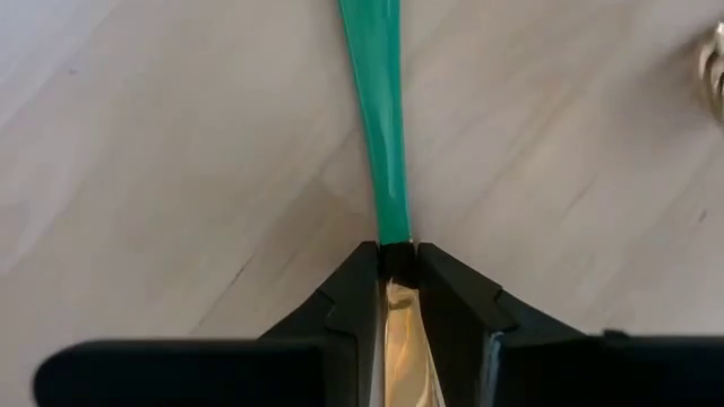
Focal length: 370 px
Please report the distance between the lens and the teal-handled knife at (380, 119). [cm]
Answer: 8.9
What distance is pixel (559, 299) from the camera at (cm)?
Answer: 10.3
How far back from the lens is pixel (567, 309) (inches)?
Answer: 4.1
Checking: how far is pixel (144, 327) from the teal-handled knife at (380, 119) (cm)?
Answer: 8.1
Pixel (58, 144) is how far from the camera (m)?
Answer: 0.085
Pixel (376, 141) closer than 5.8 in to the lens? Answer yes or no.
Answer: yes
